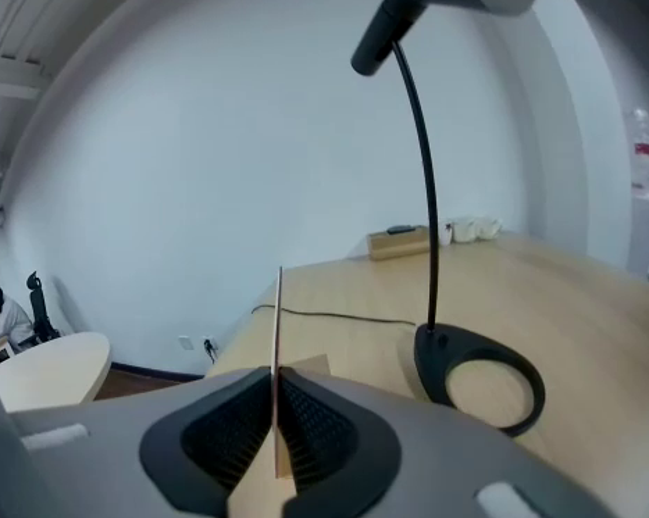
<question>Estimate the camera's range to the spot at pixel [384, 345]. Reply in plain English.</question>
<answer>That's 33.9cm.</answer>
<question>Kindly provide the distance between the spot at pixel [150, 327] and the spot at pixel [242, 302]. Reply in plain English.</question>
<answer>Somewhere around 78.1cm.</answer>
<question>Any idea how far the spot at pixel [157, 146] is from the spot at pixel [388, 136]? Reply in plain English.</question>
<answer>105.6cm</answer>
